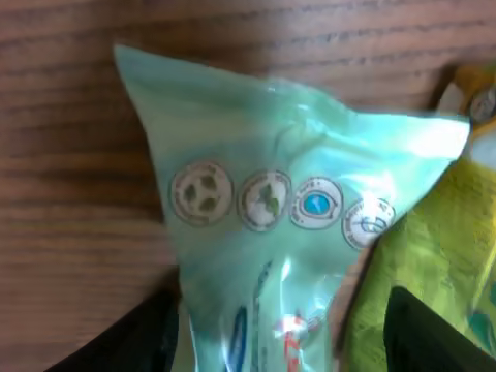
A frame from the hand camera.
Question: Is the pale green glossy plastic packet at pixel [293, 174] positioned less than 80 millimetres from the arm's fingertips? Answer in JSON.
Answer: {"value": true}

